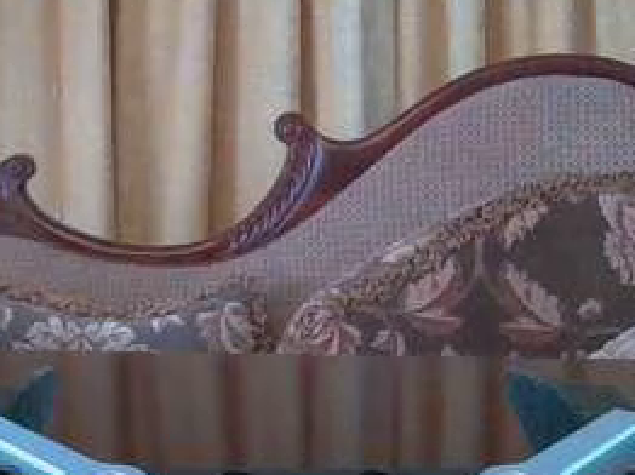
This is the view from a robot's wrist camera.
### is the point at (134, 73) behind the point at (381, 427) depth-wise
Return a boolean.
True

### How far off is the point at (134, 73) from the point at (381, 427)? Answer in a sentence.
In the real scene, the point at (381, 427) and the point at (134, 73) are separated by 1.98 meters, point to point.

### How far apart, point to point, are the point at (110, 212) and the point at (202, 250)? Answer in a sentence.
Between the point at (110, 212) and the point at (202, 250), the distance is 0.60 meters.

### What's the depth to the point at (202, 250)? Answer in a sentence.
The camera is separated from the point at (202, 250) by 1.88 meters.

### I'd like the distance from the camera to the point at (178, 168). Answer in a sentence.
Measured from the camera, the point at (178, 168) is 2.41 meters away.

